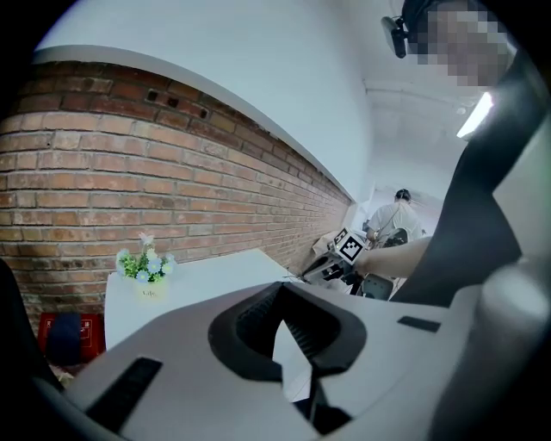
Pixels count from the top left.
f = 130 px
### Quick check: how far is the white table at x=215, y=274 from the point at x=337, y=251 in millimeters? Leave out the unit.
514

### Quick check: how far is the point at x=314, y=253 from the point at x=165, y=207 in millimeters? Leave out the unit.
1957

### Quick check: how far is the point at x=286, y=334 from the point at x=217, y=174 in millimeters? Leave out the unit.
665

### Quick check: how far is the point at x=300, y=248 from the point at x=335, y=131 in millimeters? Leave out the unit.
1190

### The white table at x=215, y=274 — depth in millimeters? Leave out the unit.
532

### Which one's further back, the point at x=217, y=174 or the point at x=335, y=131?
point at x=335, y=131

